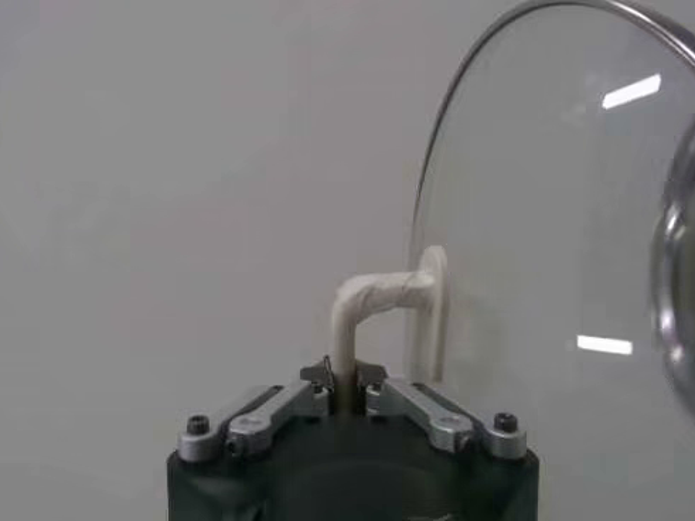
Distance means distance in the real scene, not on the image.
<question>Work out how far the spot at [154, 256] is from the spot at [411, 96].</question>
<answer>36.8 cm.</answer>
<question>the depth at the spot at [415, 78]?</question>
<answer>55.4 cm.</answer>
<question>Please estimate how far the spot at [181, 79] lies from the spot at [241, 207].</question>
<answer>17.8 cm.</answer>
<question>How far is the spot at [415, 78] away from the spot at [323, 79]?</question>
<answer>10.9 cm.</answer>
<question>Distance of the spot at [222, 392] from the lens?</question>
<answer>56.5 cm.</answer>
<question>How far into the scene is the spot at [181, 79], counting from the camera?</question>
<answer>56.8 cm.</answer>
